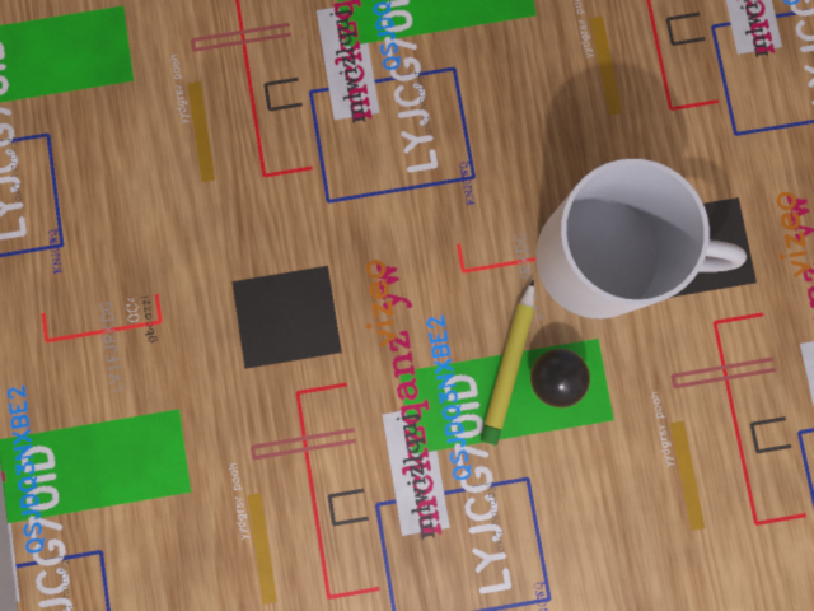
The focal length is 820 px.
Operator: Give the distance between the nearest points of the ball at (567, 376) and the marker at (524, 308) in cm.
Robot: around 1cm
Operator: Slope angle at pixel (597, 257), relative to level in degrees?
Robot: around 0 degrees
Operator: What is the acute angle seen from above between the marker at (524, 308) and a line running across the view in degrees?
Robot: around 74 degrees
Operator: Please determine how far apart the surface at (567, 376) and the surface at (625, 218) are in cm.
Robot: around 13cm
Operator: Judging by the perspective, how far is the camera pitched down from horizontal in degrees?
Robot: around 84 degrees
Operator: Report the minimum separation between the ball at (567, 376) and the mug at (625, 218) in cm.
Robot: around 3cm
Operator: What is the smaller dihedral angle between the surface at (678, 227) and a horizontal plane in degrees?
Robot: around 90 degrees
